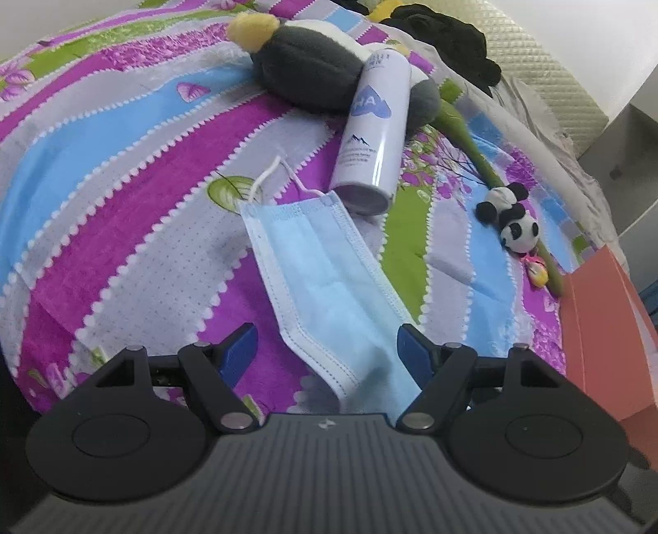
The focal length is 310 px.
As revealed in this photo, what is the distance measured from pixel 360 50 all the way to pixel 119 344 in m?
0.37

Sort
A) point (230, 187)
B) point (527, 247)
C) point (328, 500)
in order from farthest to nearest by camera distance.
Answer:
point (527, 247) → point (230, 187) → point (328, 500)

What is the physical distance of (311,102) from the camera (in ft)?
1.06

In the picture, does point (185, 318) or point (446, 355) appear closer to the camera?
point (446, 355)

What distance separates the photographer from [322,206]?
8.84 inches

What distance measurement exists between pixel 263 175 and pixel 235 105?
11.9 cm

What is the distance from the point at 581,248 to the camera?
56.4 centimetres

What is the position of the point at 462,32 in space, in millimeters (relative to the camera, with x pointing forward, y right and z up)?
(752, 452, 759)

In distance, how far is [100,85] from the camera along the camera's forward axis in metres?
0.21

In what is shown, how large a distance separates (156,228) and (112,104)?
0.536 feet

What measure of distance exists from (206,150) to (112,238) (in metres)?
0.11

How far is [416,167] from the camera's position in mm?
379

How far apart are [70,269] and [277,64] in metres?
0.26

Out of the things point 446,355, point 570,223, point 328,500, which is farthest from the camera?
point 570,223

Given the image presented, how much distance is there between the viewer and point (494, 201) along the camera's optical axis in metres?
0.38

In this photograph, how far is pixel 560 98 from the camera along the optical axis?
1.29m

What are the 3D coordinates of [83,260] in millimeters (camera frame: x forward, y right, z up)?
(139, -144, -1)

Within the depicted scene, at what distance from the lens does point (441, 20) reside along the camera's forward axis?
79.4 centimetres

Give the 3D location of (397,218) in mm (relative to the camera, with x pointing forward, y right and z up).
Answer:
(303, 70, 40)

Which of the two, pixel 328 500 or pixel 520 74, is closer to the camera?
pixel 328 500

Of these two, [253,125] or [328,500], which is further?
[253,125]

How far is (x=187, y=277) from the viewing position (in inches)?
6.55

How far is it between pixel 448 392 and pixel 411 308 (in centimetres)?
16.6
